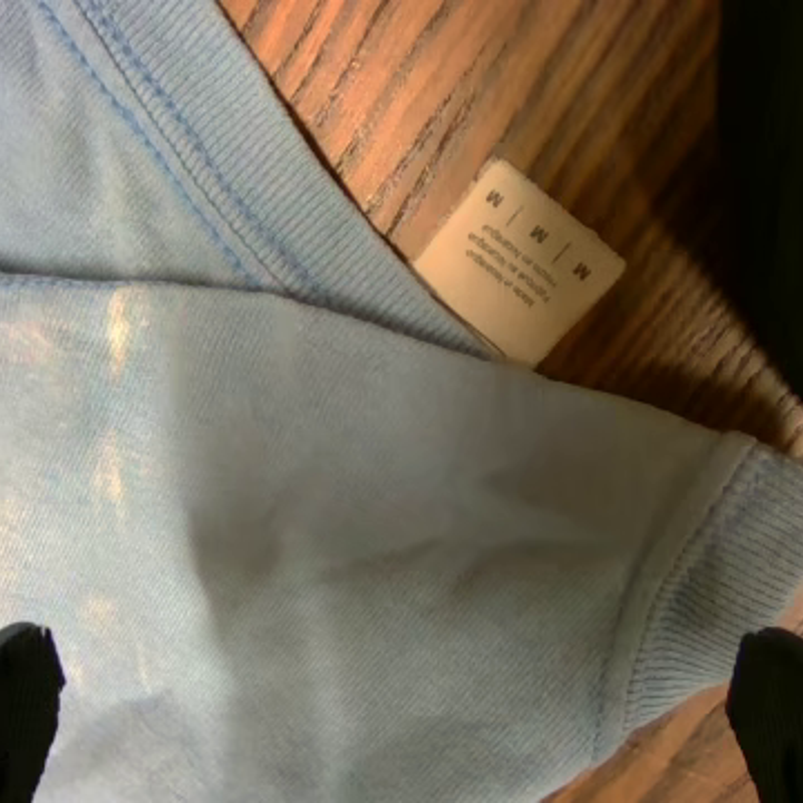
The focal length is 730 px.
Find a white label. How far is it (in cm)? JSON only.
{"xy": [518, 266], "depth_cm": 11.3}
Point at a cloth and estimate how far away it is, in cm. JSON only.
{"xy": [97, 402], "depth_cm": 13.1}
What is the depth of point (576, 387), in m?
0.116
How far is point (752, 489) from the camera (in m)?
0.108
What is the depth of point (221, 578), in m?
0.136
